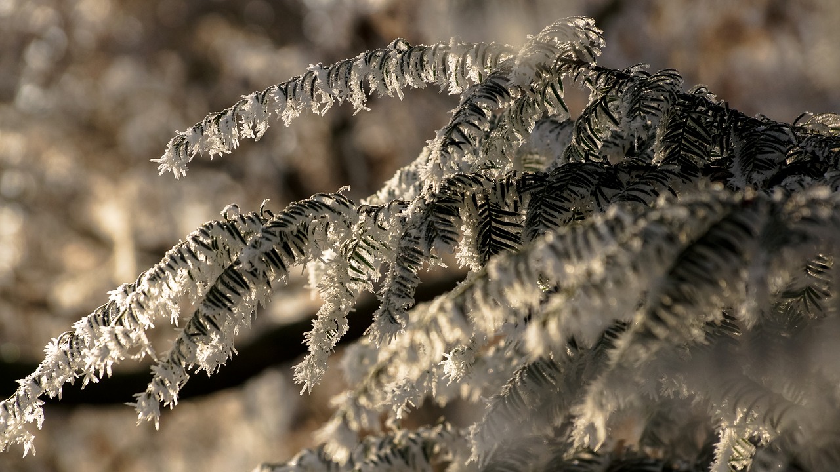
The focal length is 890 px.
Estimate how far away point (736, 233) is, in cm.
27.6
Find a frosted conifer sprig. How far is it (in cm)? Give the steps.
Pixel: (333, 90)
Edges: (155, 160), (507, 47)
Apparent size = √((507 - 155)² + (160 - 47)²) = 370 px
Actual size ≈ 17.0 cm
Distance = focal length · actual size / apparent size = 890 · 17.0 / 370 = 40.9 cm
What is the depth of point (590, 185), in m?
0.367
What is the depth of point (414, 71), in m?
0.408
